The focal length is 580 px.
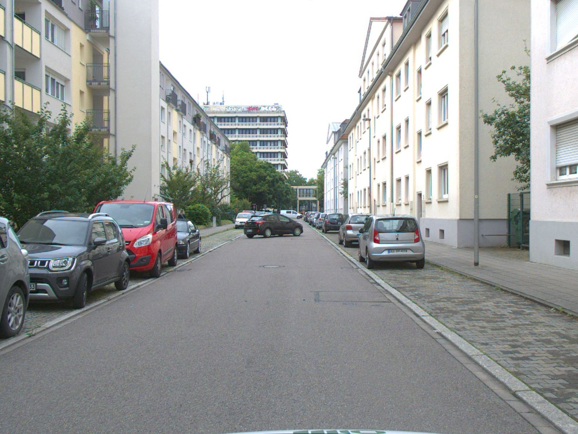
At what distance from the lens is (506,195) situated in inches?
879

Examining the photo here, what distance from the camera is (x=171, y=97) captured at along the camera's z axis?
2484 inches

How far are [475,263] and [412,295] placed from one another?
5379mm

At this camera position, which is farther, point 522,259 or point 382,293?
point 522,259

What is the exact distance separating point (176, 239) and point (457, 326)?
1196 cm

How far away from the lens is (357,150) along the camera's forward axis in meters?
57.7

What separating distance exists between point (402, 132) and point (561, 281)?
23.1 meters

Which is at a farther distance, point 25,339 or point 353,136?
point 353,136

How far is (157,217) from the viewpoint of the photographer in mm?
15843

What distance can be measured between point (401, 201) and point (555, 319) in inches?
1033

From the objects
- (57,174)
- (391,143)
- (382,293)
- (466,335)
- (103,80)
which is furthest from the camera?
(103,80)

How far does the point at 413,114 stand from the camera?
31.0 metres

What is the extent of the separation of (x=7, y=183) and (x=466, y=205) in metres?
17.5

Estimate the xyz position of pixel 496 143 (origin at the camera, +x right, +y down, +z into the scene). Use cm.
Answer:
(676, -228, 1879)

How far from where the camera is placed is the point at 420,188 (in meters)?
29.9

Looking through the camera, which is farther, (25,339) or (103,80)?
(103,80)

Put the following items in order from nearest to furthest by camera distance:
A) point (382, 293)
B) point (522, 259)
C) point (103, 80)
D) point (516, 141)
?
point (382, 293)
point (522, 259)
point (516, 141)
point (103, 80)

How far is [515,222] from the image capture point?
70.5ft

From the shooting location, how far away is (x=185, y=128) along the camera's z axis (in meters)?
71.2

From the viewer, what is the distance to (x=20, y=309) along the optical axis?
8.15 metres

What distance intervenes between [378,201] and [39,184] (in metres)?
26.2

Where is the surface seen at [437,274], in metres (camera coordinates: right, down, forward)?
(3.77, 1.38, 14.68)

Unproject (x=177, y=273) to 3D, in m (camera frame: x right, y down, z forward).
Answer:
(-3.06, 1.47, 16.15)
